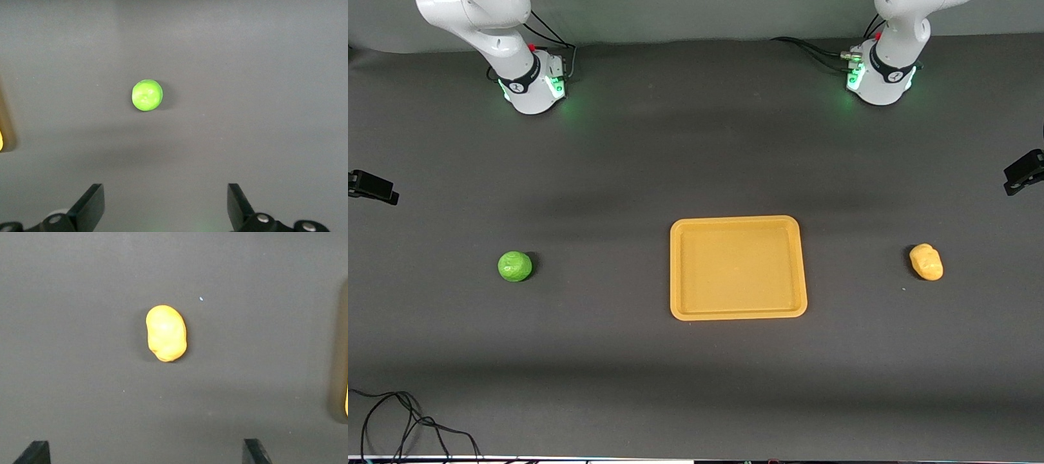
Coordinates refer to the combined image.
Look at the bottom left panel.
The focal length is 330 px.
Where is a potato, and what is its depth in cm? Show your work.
Position in the image: (165, 334)
Endpoints: (164, 305), (169, 361)
Apparent size = √((169 - 164)² + (361 - 305)²) = 56 px
Physical size ≈ 9.3 cm
Distance = focal length × physical size / apparent size = 330 × 9.3 / 56 = 54.8 cm
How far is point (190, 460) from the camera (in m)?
0.61
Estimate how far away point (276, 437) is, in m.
0.59
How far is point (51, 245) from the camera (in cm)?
57.2
